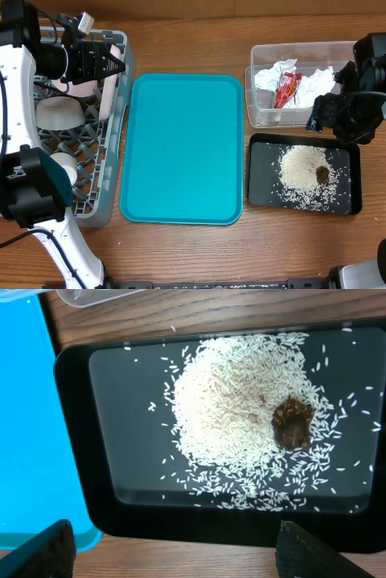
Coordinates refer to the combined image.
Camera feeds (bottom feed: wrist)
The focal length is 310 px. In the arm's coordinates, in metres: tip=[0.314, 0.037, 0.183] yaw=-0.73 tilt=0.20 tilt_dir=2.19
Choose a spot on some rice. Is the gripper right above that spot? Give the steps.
Rice: at (234, 426)
Where the gripper would land: (218, 386)
Offset right in the picture ~ 0.016 m
Offset up in the picture ~ -0.034 m
Picture right, in the arm's axes = (cos(yaw), sin(yaw)) = (cos(-0.73), sin(-0.73)) = (0.745, -0.667)
Picture up, in the arm's axes = (-sin(yaw), cos(yaw)) = (0.667, 0.745)
Move = offset right * picture right + offset up * picture up = 0.016 * (0.745, -0.667) + (-0.034) * (0.667, 0.745) = (-0.011, -0.036) m
Goal = tip + move = (0.314, 0.037) + (-0.011, -0.036) = (0.303, 0.001) m
Distance to move = sqrt((-0.011)**2 + (-0.036)**2) = 0.038 m
Lined up (within 0.02 m)? 0.038 >= 0.02, so no
